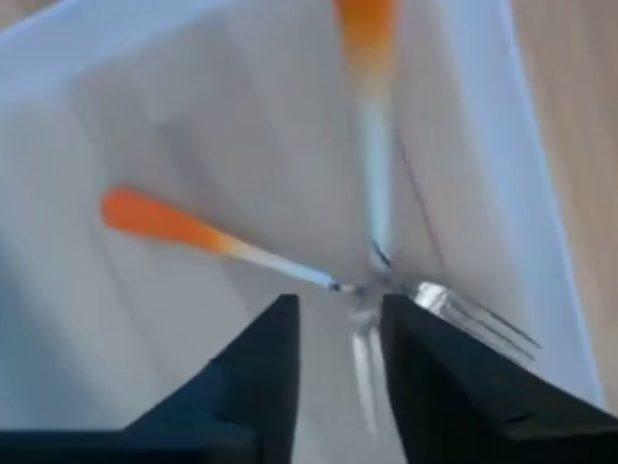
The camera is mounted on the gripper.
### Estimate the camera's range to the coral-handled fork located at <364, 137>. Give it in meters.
I'd say 0.189 meters.

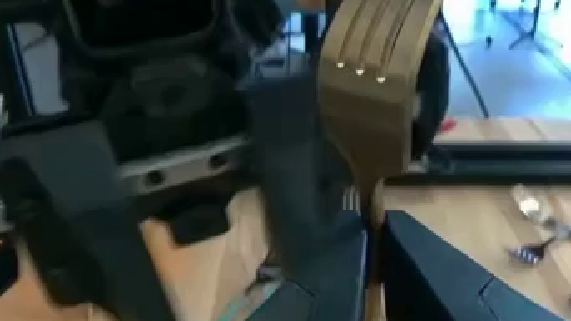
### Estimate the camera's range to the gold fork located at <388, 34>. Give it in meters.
I'd say 0.093 meters.

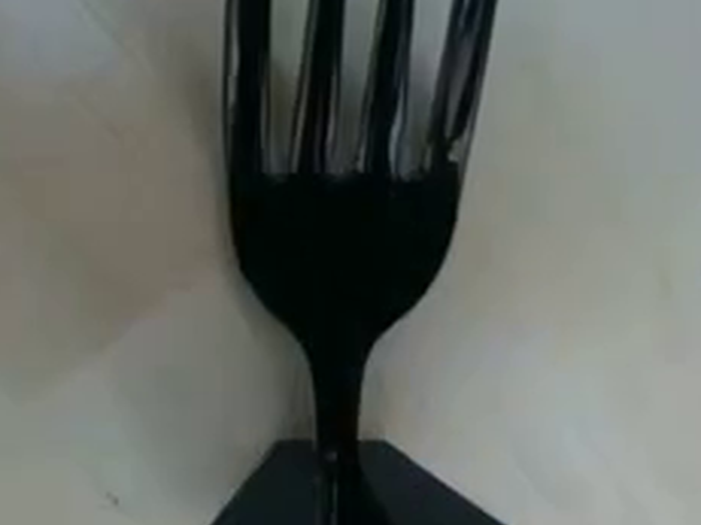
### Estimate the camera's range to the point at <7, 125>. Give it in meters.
I'd say 0.087 meters.

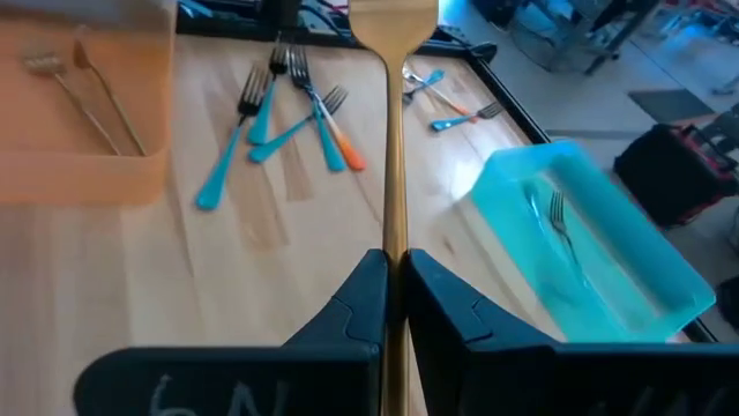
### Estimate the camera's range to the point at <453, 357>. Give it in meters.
I'd say 0.067 meters.

